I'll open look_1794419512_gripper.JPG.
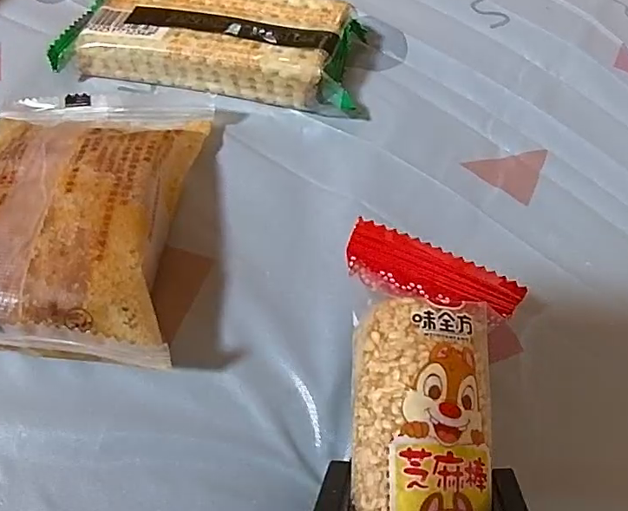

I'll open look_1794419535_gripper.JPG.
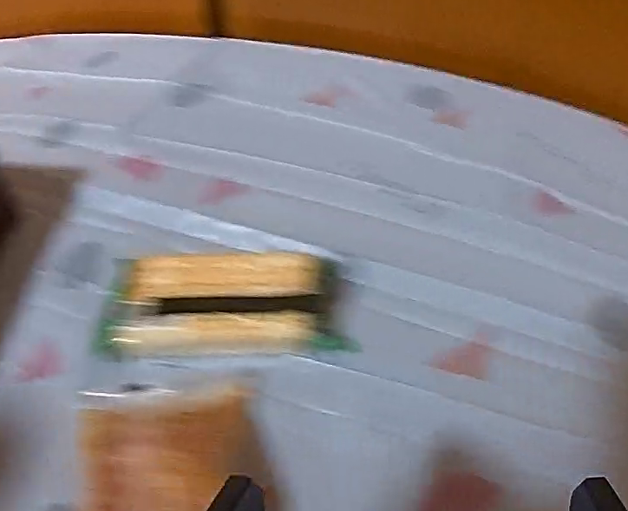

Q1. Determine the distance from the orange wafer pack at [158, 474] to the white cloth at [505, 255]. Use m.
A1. ~0.194 meters

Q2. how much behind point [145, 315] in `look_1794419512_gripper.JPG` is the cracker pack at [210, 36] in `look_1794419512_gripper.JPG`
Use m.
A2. Approximately 0.051 meters.

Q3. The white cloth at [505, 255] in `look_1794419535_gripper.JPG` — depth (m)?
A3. The white cloth at [505, 255] in `look_1794419535_gripper.JPG` sits about 0.261 meters away.

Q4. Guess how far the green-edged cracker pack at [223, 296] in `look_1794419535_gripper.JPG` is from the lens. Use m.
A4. Around 0.234 meters.

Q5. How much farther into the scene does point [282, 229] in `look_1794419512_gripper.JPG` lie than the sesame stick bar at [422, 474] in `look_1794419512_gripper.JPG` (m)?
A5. Roughly 0.056 meters farther from the camera.

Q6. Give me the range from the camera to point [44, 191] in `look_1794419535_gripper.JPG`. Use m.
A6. About 0.317 meters.

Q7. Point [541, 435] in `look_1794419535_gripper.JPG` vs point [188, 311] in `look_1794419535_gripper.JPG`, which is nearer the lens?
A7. Closer: point [541, 435] in `look_1794419535_gripper.JPG`

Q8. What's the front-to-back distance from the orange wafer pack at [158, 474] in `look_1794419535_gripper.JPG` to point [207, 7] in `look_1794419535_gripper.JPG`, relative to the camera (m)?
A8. That's about 0.276 meters.

